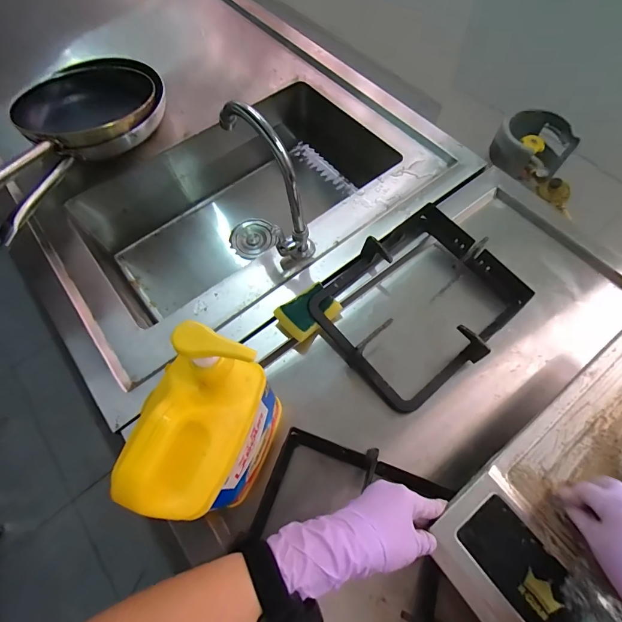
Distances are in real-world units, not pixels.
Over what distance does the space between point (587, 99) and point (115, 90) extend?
1.74m

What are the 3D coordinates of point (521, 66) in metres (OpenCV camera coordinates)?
(0.850, -0.988, 1.437)

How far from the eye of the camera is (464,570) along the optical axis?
35.8cm

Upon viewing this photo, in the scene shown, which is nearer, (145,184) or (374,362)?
(374,362)

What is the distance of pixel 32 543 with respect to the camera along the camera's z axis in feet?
3.73

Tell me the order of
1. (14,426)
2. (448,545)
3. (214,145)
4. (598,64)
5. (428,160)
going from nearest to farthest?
(448,545) → (428,160) → (214,145) → (14,426) → (598,64)

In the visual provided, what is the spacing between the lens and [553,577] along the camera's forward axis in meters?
0.35

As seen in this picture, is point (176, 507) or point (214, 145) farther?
point (214, 145)

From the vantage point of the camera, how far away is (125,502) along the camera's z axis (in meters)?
0.26

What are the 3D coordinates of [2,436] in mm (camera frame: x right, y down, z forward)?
(-1051, 427, 1209)

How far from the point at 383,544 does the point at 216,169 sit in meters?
0.97

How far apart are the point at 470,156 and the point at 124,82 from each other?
82.4 cm

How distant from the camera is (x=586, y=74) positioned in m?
1.41

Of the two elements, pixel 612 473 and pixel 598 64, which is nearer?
pixel 612 473

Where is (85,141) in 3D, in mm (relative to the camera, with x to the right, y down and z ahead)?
(-439, -331, 692)

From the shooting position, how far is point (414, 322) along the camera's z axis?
62.8 centimetres

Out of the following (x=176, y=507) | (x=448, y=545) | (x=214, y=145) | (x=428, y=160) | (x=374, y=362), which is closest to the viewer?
(x=176, y=507)

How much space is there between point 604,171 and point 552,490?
1.69 meters

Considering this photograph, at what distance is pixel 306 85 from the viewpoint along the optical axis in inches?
33.37

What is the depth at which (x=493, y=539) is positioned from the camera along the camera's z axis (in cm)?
36.6

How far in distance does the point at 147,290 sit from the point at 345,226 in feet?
1.54

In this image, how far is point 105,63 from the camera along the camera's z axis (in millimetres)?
801

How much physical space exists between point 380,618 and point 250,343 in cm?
38.0
